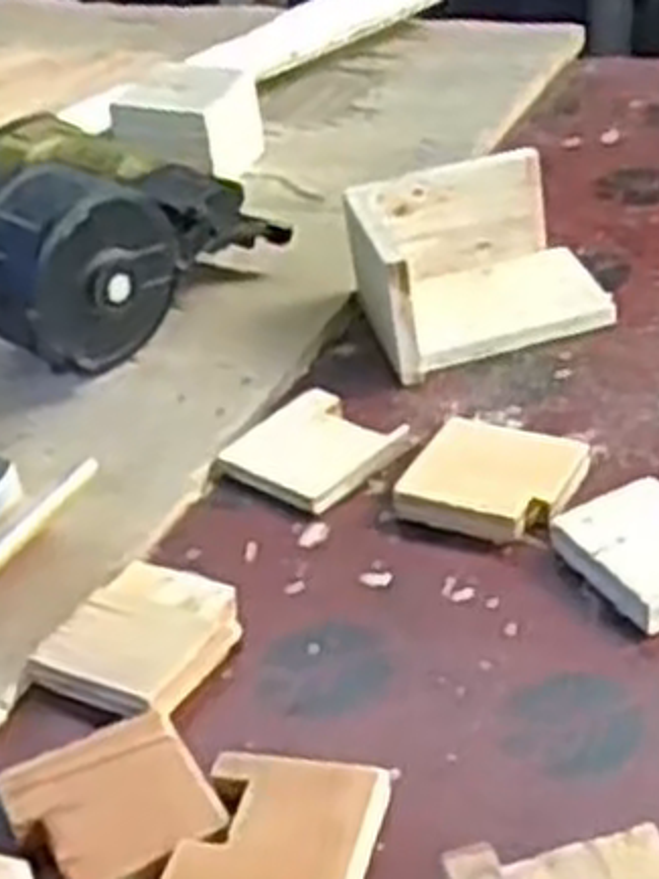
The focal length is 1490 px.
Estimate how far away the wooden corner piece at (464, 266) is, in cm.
103.0
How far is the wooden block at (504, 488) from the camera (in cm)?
87.4
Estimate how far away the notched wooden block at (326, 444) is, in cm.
92.2
